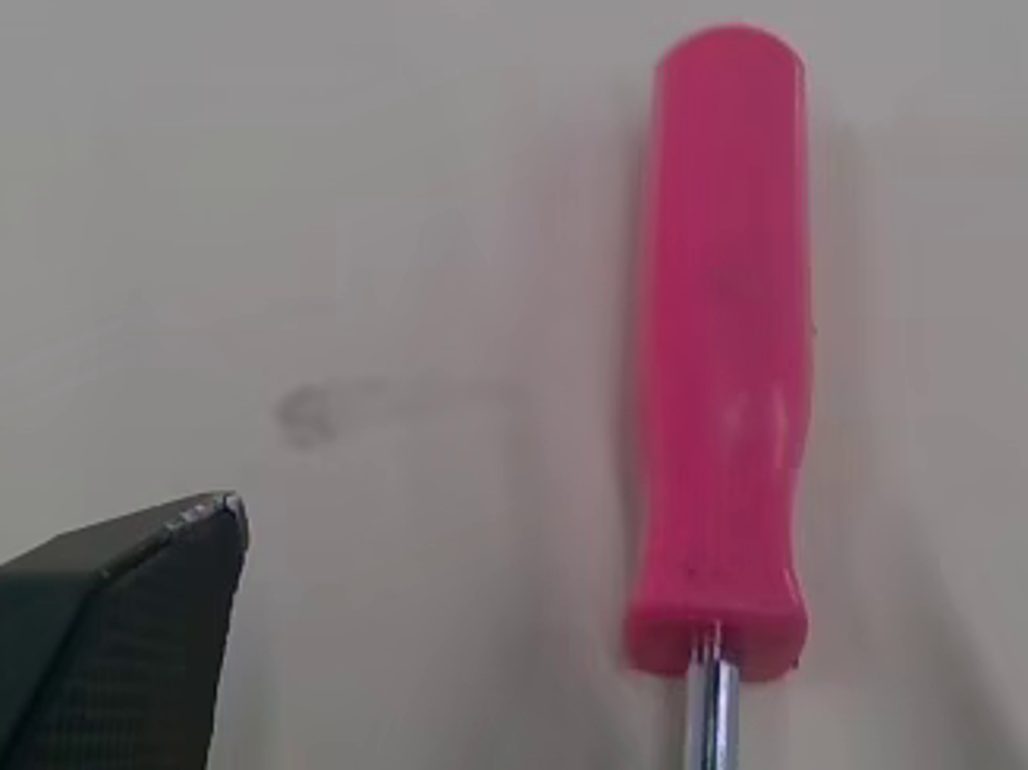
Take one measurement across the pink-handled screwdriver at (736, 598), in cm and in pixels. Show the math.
Physical size ≈ 1.7 cm
Opposite edges: (630, 597), (800, 600)
Size in the image = √((800 − 630)² + (600 − 597)²) = 170 px
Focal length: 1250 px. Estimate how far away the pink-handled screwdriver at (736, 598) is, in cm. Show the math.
Distance from the camera = focal length × physical size / size in the image = 1250 × 1.7 / 170 = 12.5 cm
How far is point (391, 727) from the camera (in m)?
0.13
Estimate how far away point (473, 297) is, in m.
0.16
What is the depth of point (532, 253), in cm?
16.8
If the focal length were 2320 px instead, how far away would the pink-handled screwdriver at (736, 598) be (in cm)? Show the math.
Distance from the camera = focal length × physical size / size in the image = 2320 × 1.7 / 170 = 23.2 cm
